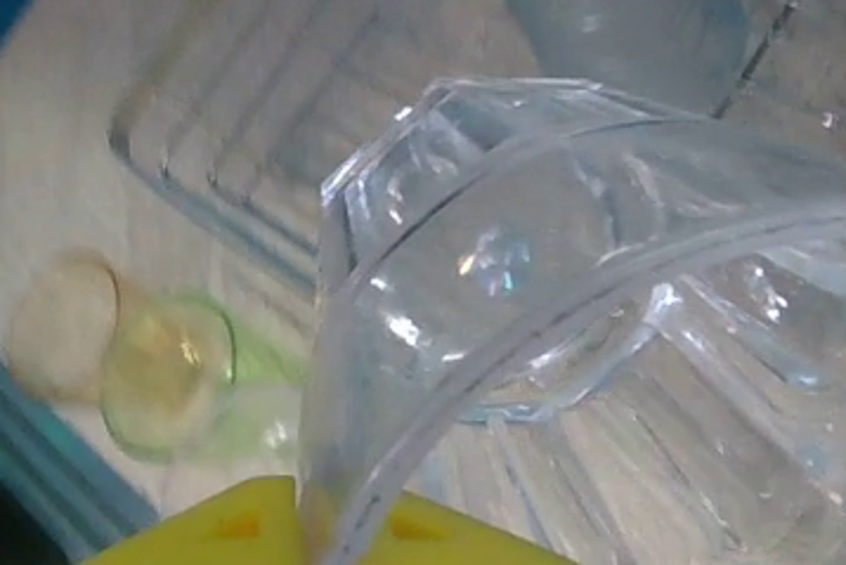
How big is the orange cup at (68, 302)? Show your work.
Physical size: about 7.1 cm
Endpoints: (43, 397), (83, 251)
Size in the image = sqrt((83 - 43)^2 + (397 - 251)^2) = 151 px
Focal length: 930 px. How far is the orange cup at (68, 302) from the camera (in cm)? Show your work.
Distance = focal length * physical size / size in the image = 930 * 7.1 / 151 = 43.7 cm
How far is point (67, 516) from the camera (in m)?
0.497
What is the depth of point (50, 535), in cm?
49.7
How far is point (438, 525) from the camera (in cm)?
7.9
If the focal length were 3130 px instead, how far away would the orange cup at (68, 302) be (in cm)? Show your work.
Distance = focal length * physical size / size in the image = 3130 * 7.1 / 151 = 147.2 cm
